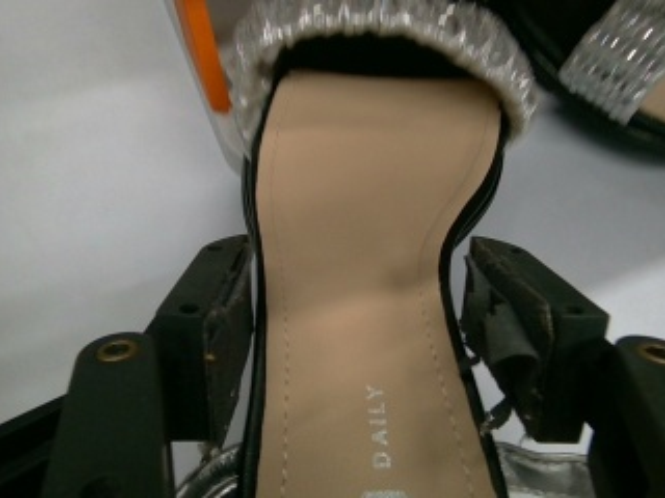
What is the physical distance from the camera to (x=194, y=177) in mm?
163

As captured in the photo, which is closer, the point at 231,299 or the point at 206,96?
the point at 231,299

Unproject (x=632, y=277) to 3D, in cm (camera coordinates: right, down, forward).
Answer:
(11.0, 1.0, 16.7)

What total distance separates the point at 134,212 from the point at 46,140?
1.84 inches

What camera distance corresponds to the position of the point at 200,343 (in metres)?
0.068

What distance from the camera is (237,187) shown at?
0.537ft

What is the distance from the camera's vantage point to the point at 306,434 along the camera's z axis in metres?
0.077

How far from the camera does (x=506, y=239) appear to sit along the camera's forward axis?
167 mm

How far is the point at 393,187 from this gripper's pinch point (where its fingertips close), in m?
0.027

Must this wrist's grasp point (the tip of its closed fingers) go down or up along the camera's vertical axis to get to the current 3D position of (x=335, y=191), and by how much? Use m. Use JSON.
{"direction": "up", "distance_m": 0.022}

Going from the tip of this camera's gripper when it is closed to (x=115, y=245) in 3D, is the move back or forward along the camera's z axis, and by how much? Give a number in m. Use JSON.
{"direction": "forward", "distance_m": 0.035}

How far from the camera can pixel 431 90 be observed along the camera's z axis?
14.6cm

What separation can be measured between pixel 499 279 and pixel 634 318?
0.105 metres

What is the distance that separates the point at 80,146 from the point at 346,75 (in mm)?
101

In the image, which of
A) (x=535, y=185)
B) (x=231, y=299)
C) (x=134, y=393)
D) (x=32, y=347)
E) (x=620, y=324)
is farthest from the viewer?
(x=535, y=185)

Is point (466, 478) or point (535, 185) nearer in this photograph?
point (466, 478)

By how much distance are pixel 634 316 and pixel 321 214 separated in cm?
12.3

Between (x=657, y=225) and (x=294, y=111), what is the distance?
0.488 ft

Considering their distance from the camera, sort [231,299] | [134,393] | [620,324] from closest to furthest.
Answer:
[134,393], [231,299], [620,324]

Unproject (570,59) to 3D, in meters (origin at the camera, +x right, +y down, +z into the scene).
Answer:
(0.089, -0.071, 0.170)

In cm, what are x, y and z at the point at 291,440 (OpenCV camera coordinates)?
(-0.7, 3.2, 7.6)

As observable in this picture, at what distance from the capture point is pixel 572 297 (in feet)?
0.247

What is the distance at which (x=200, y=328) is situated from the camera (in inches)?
2.70

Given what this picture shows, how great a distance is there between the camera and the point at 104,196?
0.156m

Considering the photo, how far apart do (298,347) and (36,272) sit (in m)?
0.104

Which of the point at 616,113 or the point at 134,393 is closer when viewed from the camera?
the point at 134,393

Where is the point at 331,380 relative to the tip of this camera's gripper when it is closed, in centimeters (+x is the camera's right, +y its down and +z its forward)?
(-0.7, 1.7, -3.0)
